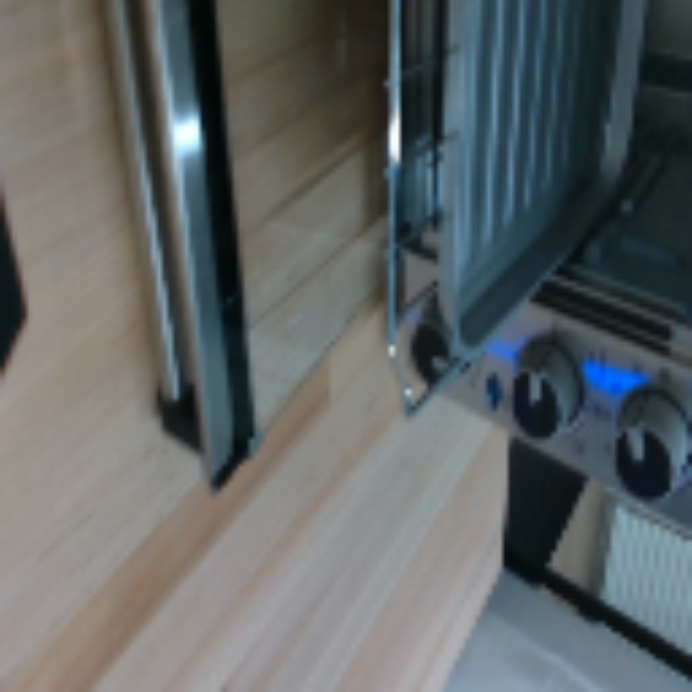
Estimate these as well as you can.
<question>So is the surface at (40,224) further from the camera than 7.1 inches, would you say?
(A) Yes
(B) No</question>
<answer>A</answer>
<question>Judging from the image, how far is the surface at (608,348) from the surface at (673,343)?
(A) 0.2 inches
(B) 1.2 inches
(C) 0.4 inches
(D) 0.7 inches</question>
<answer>B</answer>
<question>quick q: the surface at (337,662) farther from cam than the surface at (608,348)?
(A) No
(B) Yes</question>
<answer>B</answer>
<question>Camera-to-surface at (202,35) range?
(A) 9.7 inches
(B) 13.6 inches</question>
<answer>A</answer>
